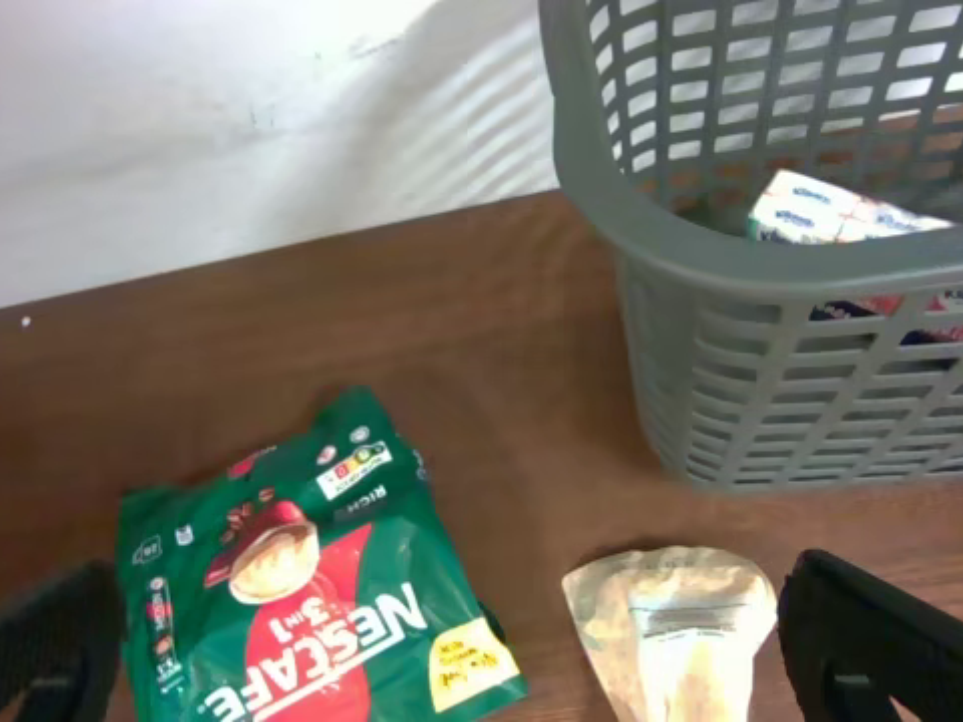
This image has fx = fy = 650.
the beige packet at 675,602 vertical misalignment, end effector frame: down 0.20 meters
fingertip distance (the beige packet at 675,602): 0.30 meters
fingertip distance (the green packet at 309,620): 0.30 meters
